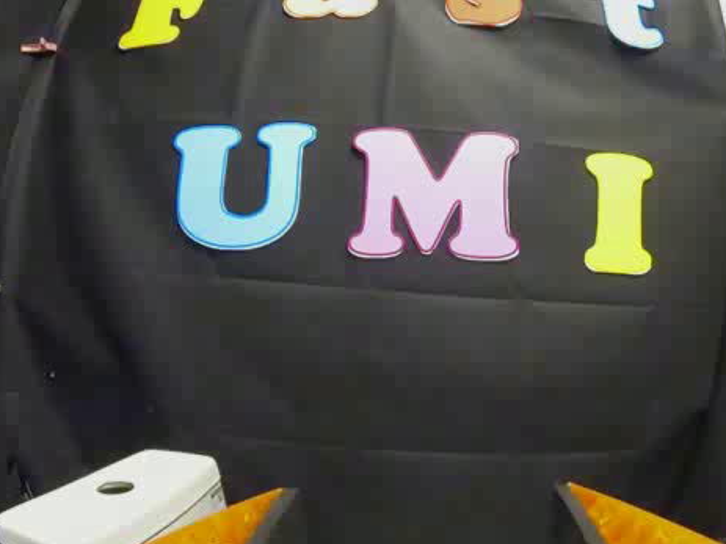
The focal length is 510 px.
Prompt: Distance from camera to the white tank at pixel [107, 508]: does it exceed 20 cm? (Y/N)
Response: Y

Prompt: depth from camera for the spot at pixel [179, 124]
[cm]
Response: about 118.7 cm

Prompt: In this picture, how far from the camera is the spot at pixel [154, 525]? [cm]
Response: about 50.1 cm

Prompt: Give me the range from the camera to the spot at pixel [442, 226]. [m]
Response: about 1.096 m

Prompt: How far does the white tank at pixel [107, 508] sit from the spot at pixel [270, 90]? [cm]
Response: about 108.6 cm

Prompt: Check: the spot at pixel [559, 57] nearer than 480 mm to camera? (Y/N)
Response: N

